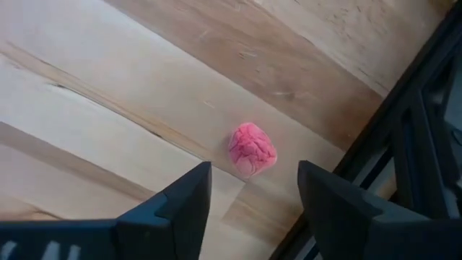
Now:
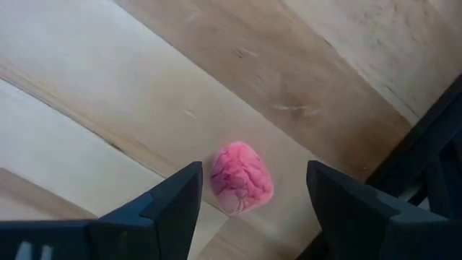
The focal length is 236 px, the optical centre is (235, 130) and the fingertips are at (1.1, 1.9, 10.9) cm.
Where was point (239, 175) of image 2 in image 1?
[250, 145]
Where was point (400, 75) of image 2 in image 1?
[368, 59]
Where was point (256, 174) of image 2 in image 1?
[263, 144]
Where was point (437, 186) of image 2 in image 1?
[399, 145]
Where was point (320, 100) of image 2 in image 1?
[307, 84]
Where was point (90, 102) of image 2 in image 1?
[134, 102]
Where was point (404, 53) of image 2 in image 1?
[370, 42]
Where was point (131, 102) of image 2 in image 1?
[163, 99]
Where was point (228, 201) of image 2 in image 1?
[244, 166]
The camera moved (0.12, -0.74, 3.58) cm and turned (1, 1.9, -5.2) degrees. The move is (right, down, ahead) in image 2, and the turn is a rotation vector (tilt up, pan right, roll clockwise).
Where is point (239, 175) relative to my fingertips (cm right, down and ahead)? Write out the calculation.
In image 1: (250, 145)
Lens distortion: small
Without the rotation = (250, 145) rotated by (-1, -1.9, 5.2) degrees = (241, 150)
Shift in y = 150 - 175 = -25 px
Pixels from centre = 150 - 130 = 20 px
Depth = (focal length * move down - pixels from centre * move ahead) / shift = (236 * (-0.74) - 20 * 3.58) / (-25) = (-174.64 - 71.6) / (-25) = -246.24 / (-25) = 9.8 cm
Right of the camera = (x - centre x) * depth / focal length = (239 - 235) * 9.8 / 236 = 0.2 cm
Down from the camera = (y - centre y) * depth / focal length = (175 - 130) * 9.8 / 236 = 1.9 cm
Offset = (right, down, depth) - fingertips = (0.2, 1.9, 9.8) - (1.1, 1.9, 10.9) = (-0.9, 0.0, -1.1) cm
Between the fingers? yes
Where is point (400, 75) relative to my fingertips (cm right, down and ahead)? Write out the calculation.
In image 1: (368, 59)
Lens distortion: small
Without the rotation = (368, 59) rotated by (-1, -1.9, 5.2) degrees = (363, 76)
Shift in x = 363 - 400 = -37 px
Pixels from centre = 363 - 235 = 128 px
Depth = (focal length * move right - pixels from centre * move ahead) / shift = (236 * 0.12 - 128 * 3.58) / (-37) = (28.32 - 458.24) / (-37) = -429.92 / (-37) = 11.6 cm
Right of the camera = (x - centre x) * depth / focal length = (400 - 235) * 11.6 / 236 = 8.1 cm
Down from the camera = (y - centre y) * depth / focal length = (75 - 130) * 11.6 / 236 = -2.7 cm
Offset = (right, down, depth) - fingertips = (8.1, -2.7, 11.6) - (1.1, 1.9, 10.9) = (7.0, -4.6, 0.7) cm
Between the fingers? no
